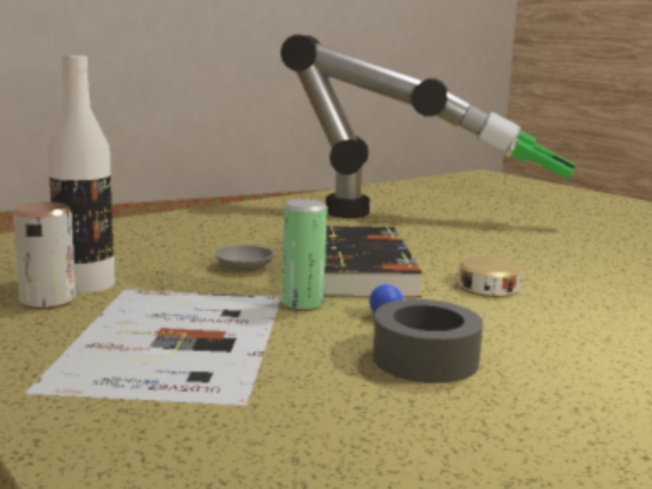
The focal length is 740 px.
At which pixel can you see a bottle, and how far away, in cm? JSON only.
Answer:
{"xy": [83, 180], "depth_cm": 92.9}

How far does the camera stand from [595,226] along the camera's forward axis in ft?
4.648

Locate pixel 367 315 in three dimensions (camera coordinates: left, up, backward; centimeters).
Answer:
(-5.1, -8.8, -92.3)

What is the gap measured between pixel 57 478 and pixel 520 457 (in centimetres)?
37.0

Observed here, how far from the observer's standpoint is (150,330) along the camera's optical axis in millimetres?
854

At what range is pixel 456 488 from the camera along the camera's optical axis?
0.575 m

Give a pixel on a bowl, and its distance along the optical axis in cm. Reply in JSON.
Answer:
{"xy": [244, 254], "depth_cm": 112.2}

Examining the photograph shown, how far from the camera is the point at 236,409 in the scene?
0.683 metres

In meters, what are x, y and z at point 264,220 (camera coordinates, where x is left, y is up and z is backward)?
(0.114, 0.044, -1.372)

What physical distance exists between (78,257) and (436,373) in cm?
49.2

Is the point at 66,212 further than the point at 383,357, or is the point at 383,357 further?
the point at 66,212

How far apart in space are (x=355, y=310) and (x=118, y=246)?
449 millimetres

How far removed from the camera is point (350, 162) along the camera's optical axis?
138.5 centimetres

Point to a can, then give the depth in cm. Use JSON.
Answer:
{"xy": [303, 254], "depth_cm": 90.5}

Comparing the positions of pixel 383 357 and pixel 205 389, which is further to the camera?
pixel 383 357

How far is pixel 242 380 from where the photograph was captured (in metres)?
0.739

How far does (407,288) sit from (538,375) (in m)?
0.259

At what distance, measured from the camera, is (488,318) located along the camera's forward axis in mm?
925

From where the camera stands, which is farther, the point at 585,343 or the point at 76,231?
the point at 76,231

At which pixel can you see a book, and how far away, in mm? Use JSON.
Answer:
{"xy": [368, 261], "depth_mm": 1028}

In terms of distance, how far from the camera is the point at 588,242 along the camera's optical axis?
1294 mm
